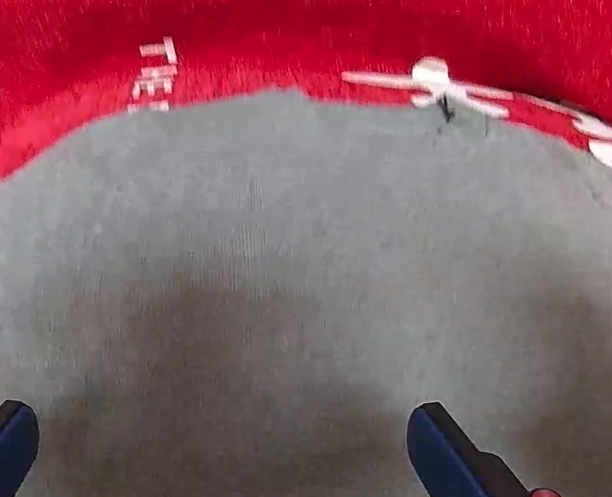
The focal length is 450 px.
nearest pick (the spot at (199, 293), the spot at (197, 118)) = The spot at (199, 293).
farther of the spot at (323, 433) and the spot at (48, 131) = The spot at (48, 131).
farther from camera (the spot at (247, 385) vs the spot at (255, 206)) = The spot at (255, 206).
